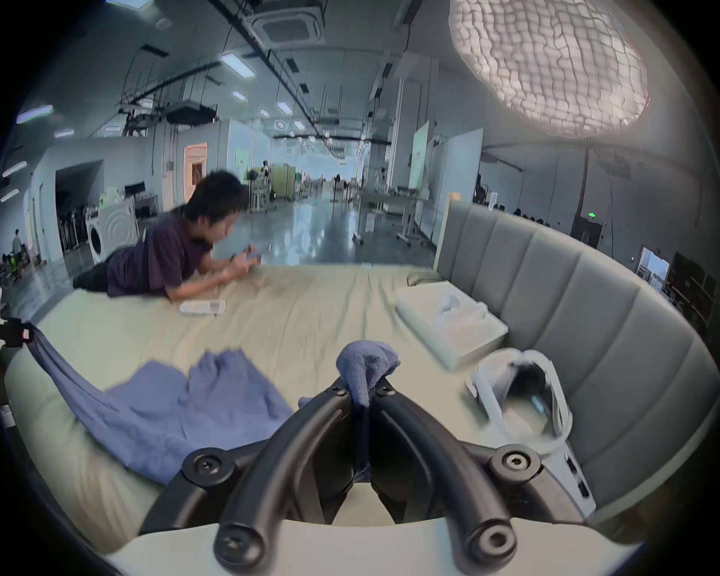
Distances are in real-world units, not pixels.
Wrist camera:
* **direct distance point column 480, row 298–point column 296, row 362:** 58.1 cm
* **depth at point column 538, row 263:** 39.7 cm
* **Distance (point column 201, row 193, point column 321, row 131):** 694.8 cm
* **point column 338, row 171 distance from point column 420, row 133:** 349.2 cm
* **point column 338, row 171 distance from lens:** 610.7 cm
* **range to point column 201, row 193:** 51.3 cm
* **nearer to lens (point column 296, row 362 / point column 420, row 133):** point column 296, row 362
